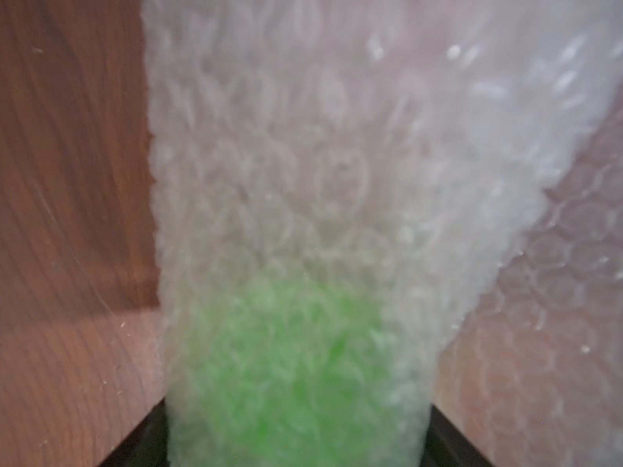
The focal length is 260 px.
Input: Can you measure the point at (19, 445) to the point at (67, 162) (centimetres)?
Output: 11.9
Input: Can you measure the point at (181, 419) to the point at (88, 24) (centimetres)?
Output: 12.7
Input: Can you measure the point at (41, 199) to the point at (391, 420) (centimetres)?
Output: 14.1
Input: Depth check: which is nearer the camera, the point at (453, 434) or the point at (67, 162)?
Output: point at (453, 434)
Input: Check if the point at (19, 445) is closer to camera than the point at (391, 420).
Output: no
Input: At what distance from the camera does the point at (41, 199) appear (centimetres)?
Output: 9.0
